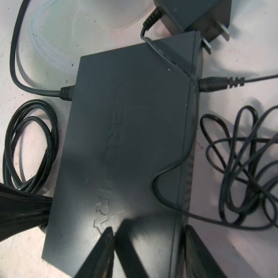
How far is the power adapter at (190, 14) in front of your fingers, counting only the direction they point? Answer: 5.9 centimeters or so.
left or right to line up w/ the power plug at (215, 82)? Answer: Hmm, right.
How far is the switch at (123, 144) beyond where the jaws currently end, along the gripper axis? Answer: It's 2.8 centimeters.
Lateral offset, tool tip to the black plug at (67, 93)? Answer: Something like 7.6 centimeters left.
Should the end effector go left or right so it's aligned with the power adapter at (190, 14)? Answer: Should be right.
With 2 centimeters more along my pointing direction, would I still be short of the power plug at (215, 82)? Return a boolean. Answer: True
